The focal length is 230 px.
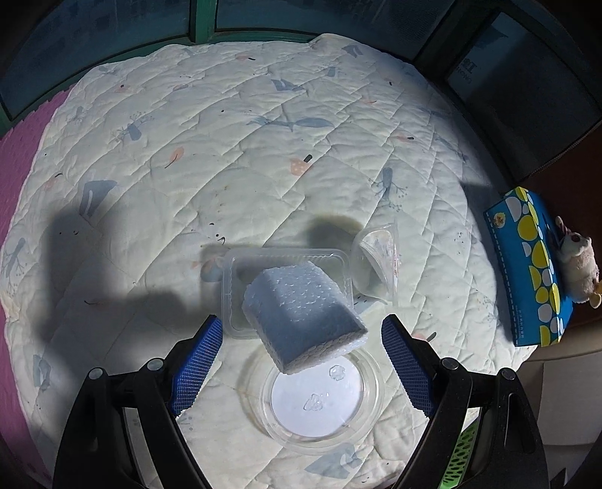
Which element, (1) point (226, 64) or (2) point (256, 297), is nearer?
(2) point (256, 297)

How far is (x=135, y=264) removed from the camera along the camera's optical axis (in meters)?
0.155

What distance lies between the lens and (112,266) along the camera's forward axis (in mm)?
149

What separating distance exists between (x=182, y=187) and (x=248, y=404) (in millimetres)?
190

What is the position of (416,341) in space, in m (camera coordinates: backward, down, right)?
(-0.087, 0.037, 0.050)

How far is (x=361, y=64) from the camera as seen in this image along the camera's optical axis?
345 mm

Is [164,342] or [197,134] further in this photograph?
[197,134]

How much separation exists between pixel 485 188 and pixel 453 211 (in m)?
0.153

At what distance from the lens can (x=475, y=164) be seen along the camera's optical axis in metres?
0.327

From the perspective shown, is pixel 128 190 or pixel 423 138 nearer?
pixel 128 190

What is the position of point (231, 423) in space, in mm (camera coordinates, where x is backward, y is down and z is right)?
(-136, 127, -52)

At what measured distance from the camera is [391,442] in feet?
0.492

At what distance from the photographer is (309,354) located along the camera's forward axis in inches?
4.21

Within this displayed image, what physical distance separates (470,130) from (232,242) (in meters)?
0.600

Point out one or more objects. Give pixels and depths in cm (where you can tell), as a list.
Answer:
- tipped clear cup (378, 263)
- round clear lid (320, 403)
- white foam block (303, 318): 11.7 cm
- clear rectangular tray (230, 286)

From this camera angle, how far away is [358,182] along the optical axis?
0.756ft

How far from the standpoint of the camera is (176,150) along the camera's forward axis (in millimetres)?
196

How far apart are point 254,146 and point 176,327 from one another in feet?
0.605
